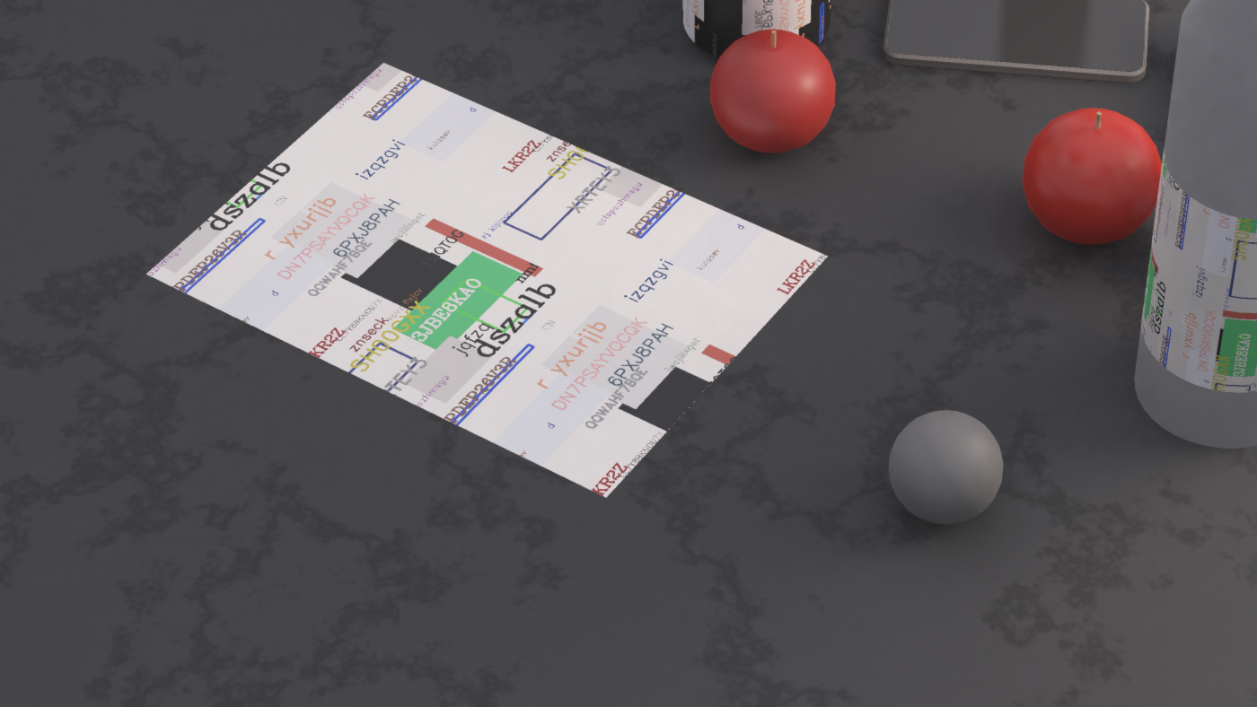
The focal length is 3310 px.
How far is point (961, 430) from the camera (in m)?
1.599
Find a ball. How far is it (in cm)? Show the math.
Pixel: (945, 466)
Opposite edges: (920, 518), (971, 416)
Span in the image = √((971 − 920)² + (518 − 416)²) = 114 px
Actual span ≈ 5.5 cm
Distance = focal length × actual span / span in the image = 3310 × 5.5 / 114 = 159.7 cm
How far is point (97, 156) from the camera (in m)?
1.836
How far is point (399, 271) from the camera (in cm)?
176.5
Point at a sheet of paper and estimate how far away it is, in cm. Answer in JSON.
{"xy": [492, 274], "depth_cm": 176.2}
